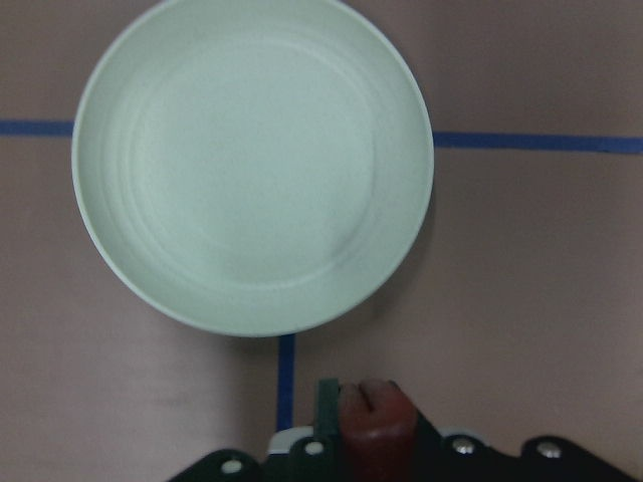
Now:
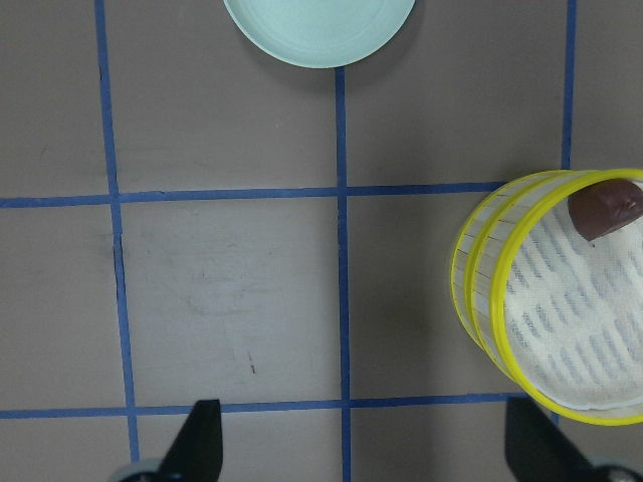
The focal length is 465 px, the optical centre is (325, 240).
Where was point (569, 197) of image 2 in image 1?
out of view
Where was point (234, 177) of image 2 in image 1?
out of view
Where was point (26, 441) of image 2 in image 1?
out of view
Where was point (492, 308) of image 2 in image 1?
out of view
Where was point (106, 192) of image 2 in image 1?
out of view
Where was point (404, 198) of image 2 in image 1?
out of view
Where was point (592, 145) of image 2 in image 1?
out of view
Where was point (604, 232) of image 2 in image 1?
out of view
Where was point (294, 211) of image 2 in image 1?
out of view
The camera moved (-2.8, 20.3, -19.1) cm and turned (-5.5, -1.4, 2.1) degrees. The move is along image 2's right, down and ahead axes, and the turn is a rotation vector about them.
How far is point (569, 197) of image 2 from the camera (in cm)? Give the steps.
In image 1: out of view, so can't triangulate
Depth ≈ 41.2 cm
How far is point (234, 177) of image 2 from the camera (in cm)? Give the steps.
In image 1: out of view, so can't triangulate
Depth ≈ 49.4 cm
